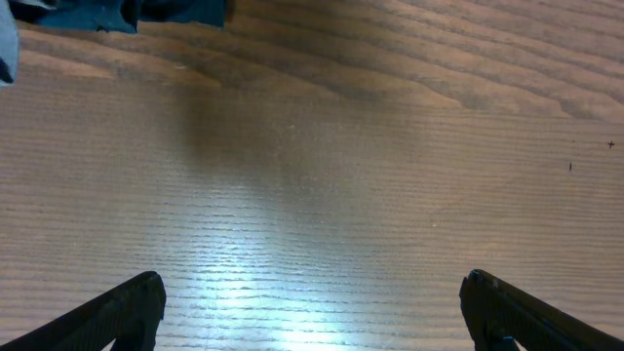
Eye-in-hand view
**Depth estimate for the spot at pixel <274, 39>, please. Answer in cm. Round it. Digits only.**
19

**In this picture, how far from the camera is the spot at pixel <598, 23>, in cm? Round it. Digits only.**
23

**Estimate how far from the lens the spot at pixel <394, 37> is. Answer in cm. Round it. Digits only.**
21

**Am I right that the spot at pixel <268, 137> is closer to the camera than the spot at pixel <58, 337>, or not? Yes or no?**
No.

**Looking at this photo, what's the depth of the spot at pixel <55, 113>, in cm? Round it. Digits only.**
18

**Work out how far the spot at pixel <425, 187> is from the camera's viewpoint. Answer in cm. Round it. Digits only.**
22

